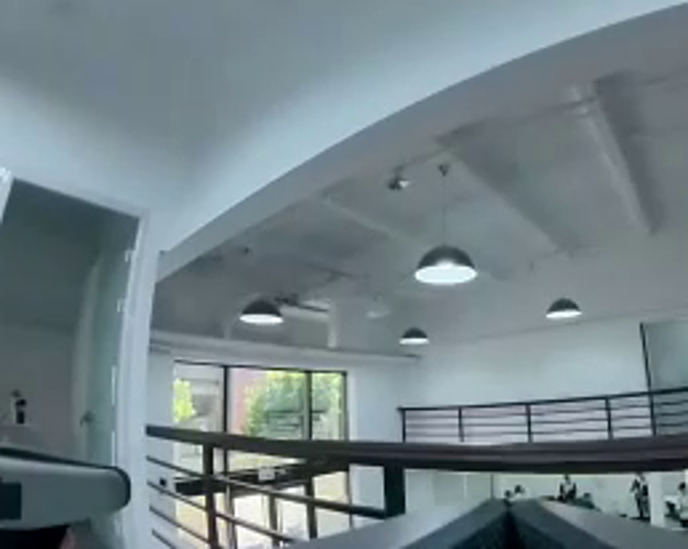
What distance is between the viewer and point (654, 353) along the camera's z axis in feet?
17.666

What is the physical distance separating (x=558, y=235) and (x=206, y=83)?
509.7 centimetres

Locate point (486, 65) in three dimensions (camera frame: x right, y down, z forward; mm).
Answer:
(421, -707, 1196)

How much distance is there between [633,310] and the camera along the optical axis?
546.3 centimetres

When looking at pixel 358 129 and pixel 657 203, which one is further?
pixel 657 203

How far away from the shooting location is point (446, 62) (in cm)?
135.2

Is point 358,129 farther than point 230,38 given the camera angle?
No

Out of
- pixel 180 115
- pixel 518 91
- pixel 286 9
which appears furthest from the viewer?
pixel 180 115

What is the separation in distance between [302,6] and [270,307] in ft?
11.317

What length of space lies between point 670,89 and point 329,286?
5652 mm

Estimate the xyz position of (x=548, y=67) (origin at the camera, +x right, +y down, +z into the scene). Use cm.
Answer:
(59.9, -69.0, 109.6)

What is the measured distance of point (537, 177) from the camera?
14.381 ft

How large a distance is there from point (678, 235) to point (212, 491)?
7.283 metres

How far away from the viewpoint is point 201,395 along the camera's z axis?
21.693 ft

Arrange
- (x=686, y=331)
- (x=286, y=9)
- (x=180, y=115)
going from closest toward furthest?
(x=286, y=9) → (x=180, y=115) → (x=686, y=331)

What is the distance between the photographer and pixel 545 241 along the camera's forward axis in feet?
18.718

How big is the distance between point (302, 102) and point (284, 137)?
0.197 m

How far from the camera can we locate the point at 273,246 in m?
6.267

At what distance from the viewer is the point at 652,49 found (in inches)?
35.00

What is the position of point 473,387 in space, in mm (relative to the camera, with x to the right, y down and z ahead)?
(2409, 2236, 7350)

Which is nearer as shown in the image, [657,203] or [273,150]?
[273,150]

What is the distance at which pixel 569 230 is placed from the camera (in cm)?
548.6

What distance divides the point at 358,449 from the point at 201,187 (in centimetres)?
209.5
